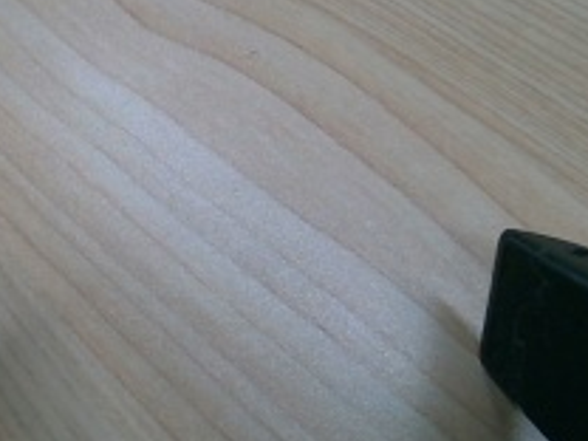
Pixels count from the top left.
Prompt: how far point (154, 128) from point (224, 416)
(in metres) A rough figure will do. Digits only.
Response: 0.06

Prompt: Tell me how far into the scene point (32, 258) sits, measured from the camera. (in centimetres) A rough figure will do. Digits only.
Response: 10

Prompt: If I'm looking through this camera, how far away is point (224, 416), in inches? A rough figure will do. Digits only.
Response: 4

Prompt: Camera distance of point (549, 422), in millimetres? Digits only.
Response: 84

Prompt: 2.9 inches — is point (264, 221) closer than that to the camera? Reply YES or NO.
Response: NO

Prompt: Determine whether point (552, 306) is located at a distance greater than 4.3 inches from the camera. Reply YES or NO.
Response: NO

